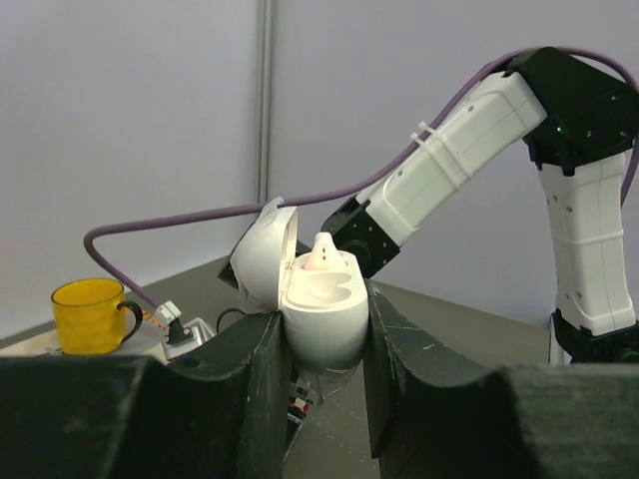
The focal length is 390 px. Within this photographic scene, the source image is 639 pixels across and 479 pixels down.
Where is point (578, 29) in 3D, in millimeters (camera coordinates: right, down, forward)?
(425, -353, 646)

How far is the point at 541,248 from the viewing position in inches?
29.54

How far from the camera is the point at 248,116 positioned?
960 millimetres

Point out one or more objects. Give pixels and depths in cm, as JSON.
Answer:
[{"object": "open charging case", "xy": [324, 293], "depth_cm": 10.6}]

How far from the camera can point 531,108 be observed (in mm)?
336

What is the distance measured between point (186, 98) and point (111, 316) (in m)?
0.47

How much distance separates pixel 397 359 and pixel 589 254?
40.8cm

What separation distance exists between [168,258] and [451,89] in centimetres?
68.2

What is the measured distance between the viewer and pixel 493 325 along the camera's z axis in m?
0.72

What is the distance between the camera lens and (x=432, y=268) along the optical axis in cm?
86.6

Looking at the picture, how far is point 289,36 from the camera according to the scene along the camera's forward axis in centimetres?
91.9

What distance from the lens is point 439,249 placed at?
0.85 meters

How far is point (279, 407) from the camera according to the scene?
9.8 centimetres

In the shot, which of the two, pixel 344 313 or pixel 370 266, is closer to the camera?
pixel 344 313

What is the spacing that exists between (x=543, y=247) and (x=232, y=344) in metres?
0.80

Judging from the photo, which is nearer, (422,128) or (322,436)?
(422,128)

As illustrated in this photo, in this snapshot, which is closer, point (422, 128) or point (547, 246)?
point (422, 128)

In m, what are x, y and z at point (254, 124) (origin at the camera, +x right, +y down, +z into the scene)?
(-0.178, -0.293, 0.984)
